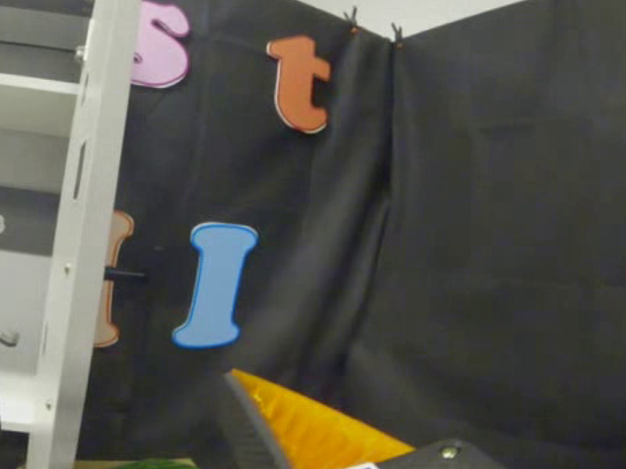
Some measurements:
The distance from the surface at (399, 89) to the surface at (229, 242) is 61.5 centimeters.
The nearer to the camera, of the surface at (245, 114) and the surface at (37, 275), is the surface at (37, 275).
The distance between the lens and the surface at (200, 316) is 84.7 centimeters.
Of the surface at (241, 112) and the surface at (399, 89), the one sitting further away is the surface at (399, 89).
The distance between the lens and the surface at (229, 242) is 85.2 centimeters.
The depth of the surface at (310, 322) is 96.6 centimeters.
